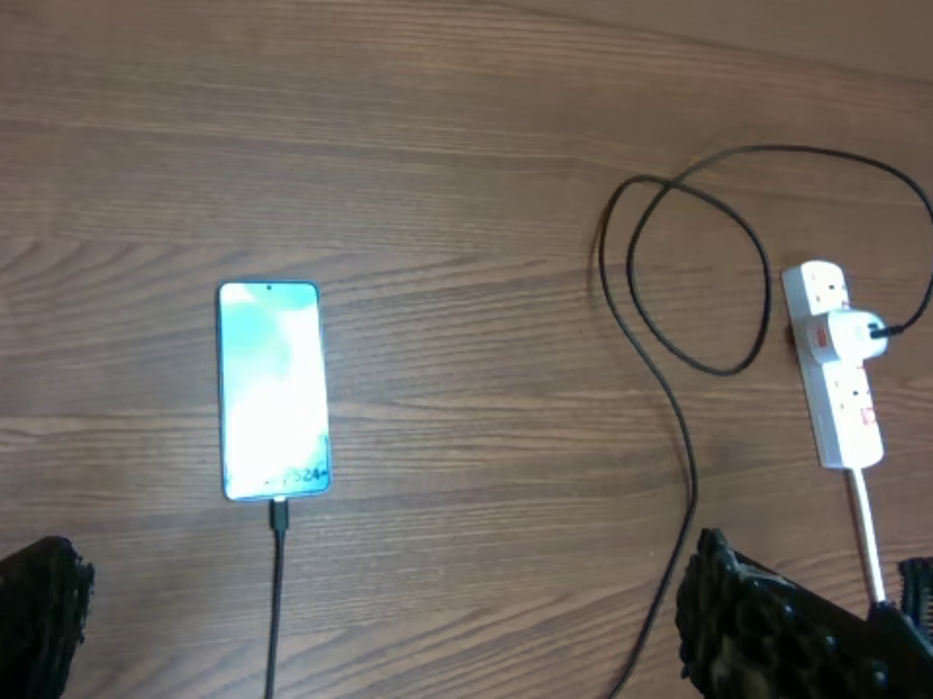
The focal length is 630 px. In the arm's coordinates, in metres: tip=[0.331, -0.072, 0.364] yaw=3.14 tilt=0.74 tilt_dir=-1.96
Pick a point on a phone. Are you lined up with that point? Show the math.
Phone: pixel (271, 358)
Where the gripper would land if lowered straight down: (213, 506)
Gap right in the image ~ 0.034 m
Gap up in the image ~ 0.106 m
Image right, in the arm's axes = (cos(yaw), sin(yaw)) = (cos(3.14), sin(3.14)) = (-1.000, 0.002)
Image up, in the arm's axes = (-sin(yaw), cos(yaw)) = (-0.002, -1.000)
Move = gap right * image right + gap up * image up = 0.034 * (-1.000, 0.002) + 0.106 * (-0.002, -1.000) = (-0.034, -0.106) m
Target = tip + move = (0.331, -0.072) + (-0.034, -0.106) = (0.297, -0.178) m
Length of the move = sqrt((-0.034)**2 + (-0.106)**2) = 0.111 m
Lined up (within 0.02 m)? 0.111 >= 0.02, so no
